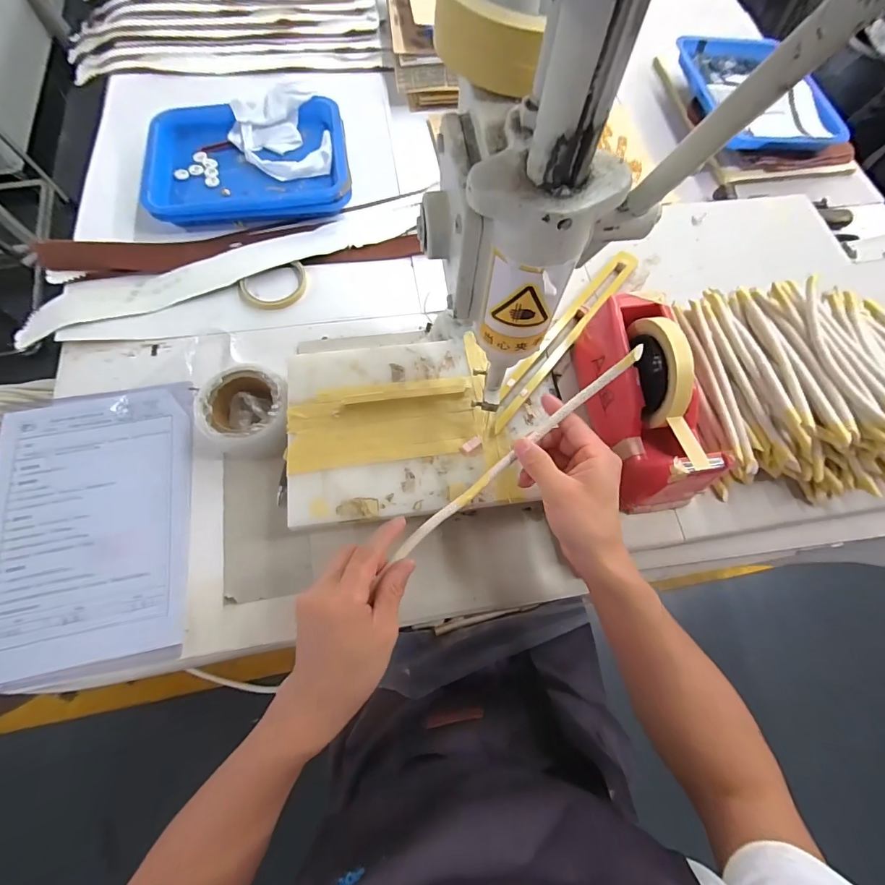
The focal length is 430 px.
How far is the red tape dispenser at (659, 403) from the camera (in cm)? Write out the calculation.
Opposite edges: (612, 296), (682, 506)
Actual size ~ 21.8 cm
Size in pixels = sqrt((682 - 612)**2 + (506 - 296)**2) = 221 px
Depth = focal length * actual size / size in pixels = 430 * 21.8 / 221 = 42.4 cm
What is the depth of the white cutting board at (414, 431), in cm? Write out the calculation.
Opposite edges: (286, 434), (517, 434)
Actual size ~ 25.0 cm
Size in pixels = 517 - 286 = 231 px
Depth = focal length * actual size / size in pixels = 430 * 25.0 / 231 = 46.5 cm
